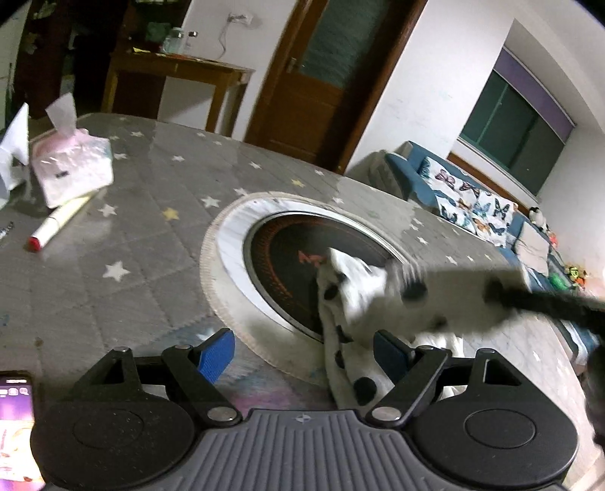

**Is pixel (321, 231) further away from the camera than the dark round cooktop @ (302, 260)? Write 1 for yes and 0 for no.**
1

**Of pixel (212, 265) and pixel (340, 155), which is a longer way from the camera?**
pixel (340, 155)

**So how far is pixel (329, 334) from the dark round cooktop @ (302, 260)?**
107 millimetres

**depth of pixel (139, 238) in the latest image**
243 millimetres

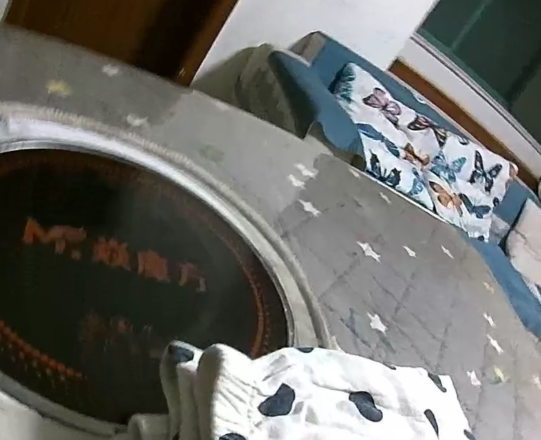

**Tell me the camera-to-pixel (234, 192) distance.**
428 millimetres

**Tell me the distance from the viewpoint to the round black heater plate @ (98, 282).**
258 millimetres

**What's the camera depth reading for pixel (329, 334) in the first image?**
239 millimetres

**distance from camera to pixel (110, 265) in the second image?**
274 millimetres

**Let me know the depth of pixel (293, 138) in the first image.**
2234 millimetres

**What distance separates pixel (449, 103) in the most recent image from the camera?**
2908 millimetres

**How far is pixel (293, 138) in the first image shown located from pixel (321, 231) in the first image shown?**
2123 millimetres

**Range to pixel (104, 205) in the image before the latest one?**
254 millimetres

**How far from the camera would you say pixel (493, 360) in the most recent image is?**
493 millimetres

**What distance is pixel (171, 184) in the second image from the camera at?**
384 millimetres

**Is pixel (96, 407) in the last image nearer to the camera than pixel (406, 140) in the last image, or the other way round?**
pixel (96, 407) in the last image

